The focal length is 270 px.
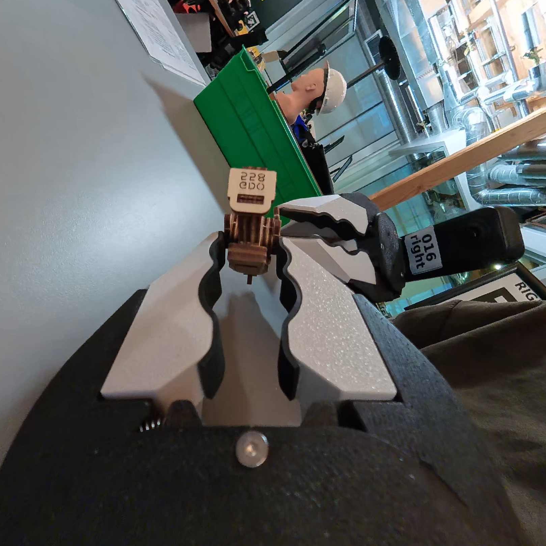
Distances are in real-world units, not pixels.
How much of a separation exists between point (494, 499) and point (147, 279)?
166mm

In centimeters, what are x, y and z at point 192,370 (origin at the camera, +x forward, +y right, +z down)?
(6.8, -2.0, 2.4)

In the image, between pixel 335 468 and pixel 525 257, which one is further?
pixel 525 257

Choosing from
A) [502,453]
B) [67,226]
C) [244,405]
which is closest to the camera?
[67,226]

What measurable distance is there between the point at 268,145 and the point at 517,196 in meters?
3.87

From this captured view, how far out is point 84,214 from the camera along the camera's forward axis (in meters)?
0.14

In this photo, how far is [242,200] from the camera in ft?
0.34

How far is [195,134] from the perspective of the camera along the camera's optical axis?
0.35 metres

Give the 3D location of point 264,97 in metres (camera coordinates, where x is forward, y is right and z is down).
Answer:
(0.375, -0.014, -0.248)

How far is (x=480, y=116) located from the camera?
3.29m

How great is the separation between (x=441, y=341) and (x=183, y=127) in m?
0.43

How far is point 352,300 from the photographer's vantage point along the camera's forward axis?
9.3 centimetres

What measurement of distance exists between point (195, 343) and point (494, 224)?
231 mm

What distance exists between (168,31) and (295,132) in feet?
4.68

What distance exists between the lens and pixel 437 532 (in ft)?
0.14

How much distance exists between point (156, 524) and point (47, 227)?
13.0 centimetres

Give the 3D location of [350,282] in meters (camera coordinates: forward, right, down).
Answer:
(0.196, 0.054, 0.006)

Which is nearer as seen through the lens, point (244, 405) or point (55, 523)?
point (55, 523)

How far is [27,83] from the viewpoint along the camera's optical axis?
0.458ft

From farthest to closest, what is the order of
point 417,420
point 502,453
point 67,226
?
point 502,453, point 67,226, point 417,420

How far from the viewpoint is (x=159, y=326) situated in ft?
0.26

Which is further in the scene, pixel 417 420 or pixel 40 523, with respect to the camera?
pixel 417 420

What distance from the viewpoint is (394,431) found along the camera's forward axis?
0.195ft
